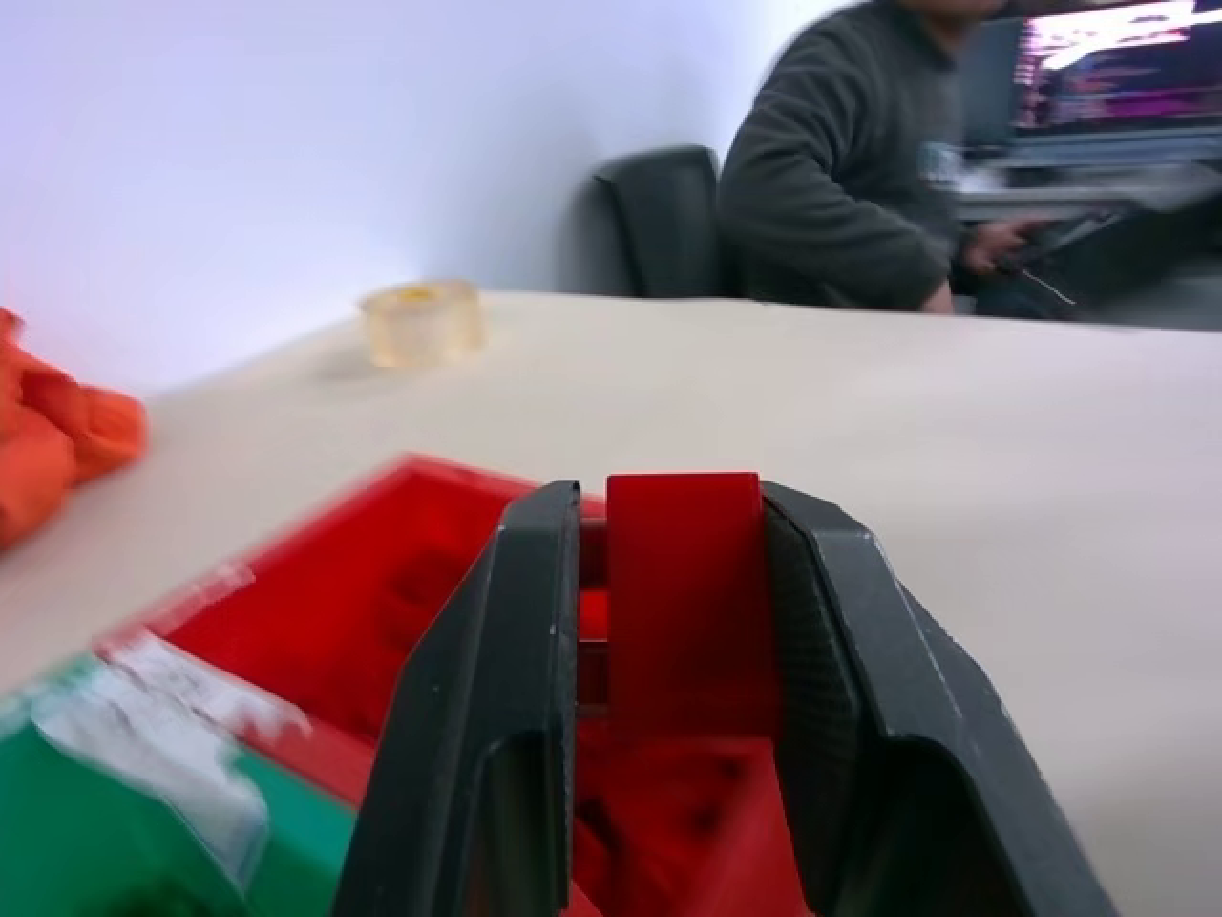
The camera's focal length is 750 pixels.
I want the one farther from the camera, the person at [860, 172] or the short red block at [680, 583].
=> The person
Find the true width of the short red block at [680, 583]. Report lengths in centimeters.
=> 1.8 centimeters
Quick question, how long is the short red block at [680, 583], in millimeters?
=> 30 millimeters
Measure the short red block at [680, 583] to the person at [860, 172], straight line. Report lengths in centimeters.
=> 97.9 centimeters
